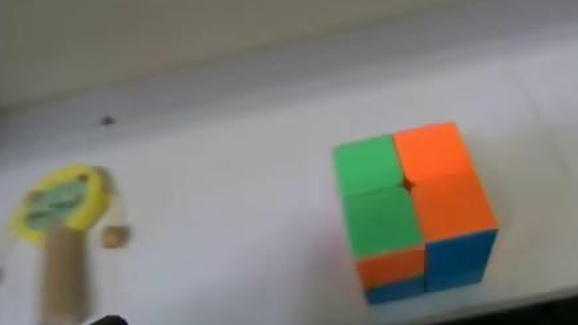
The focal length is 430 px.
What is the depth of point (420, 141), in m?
0.17
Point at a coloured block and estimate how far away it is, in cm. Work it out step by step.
Position in the image: (367, 166)
Edges: (336, 172), (398, 158)
Apparent size = sqrt((398 - 336)^2 + (172 - 158)^2) = 64 px
True size: about 2.5 cm
Distance = focal length * true size / apparent size = 430 * 2.5 / 64 = 16.8 cm
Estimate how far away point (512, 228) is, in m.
0.20
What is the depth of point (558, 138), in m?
0.23
